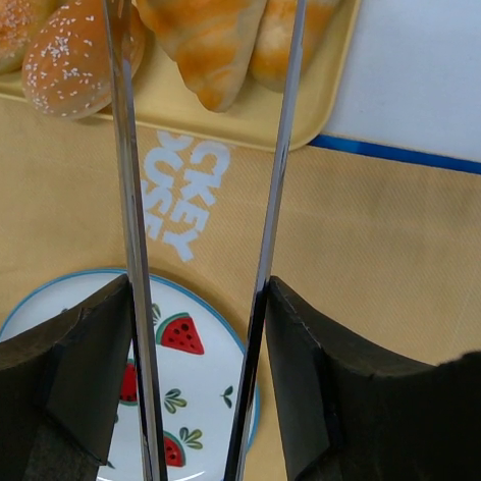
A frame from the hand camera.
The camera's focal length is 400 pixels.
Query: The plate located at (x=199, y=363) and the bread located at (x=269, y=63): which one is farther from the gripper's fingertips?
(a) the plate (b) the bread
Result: a
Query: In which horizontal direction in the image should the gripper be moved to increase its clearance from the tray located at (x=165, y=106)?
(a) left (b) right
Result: b
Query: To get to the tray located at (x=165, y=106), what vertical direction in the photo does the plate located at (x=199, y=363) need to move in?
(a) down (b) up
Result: b
